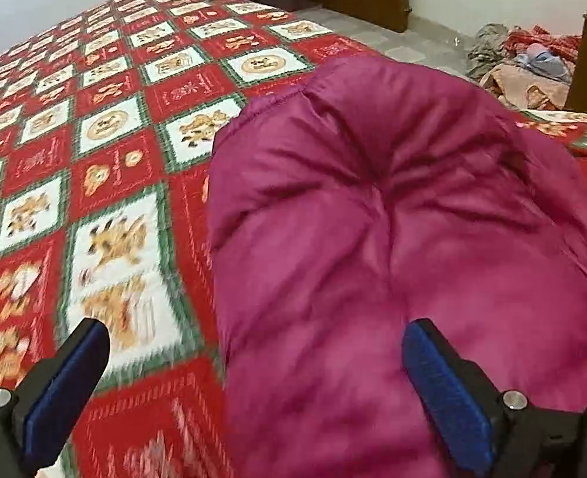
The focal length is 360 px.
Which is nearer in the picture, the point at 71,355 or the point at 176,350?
the point at 71,355

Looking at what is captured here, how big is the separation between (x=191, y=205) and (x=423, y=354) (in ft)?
0.513

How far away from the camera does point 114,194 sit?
0.722 ft

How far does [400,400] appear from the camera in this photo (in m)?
0.092

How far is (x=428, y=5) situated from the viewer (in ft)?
5.599

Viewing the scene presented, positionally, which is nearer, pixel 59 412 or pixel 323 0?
pixel 59 412

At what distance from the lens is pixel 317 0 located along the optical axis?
239.1 cm

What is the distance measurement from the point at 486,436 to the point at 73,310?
187mm

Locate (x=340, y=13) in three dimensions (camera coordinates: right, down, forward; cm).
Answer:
(34.1, -144.6, 203.6)

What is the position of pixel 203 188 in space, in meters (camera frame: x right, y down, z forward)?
(-0.054, -0.030, 0.214)

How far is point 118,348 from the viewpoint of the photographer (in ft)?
0.494

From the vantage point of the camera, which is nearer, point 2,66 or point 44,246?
point 44,246

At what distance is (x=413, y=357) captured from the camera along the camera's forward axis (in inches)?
3.82

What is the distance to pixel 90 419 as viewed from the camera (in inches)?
5.02

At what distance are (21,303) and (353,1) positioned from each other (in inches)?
105.70

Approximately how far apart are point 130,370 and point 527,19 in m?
1.924

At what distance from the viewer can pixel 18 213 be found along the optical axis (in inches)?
8.64
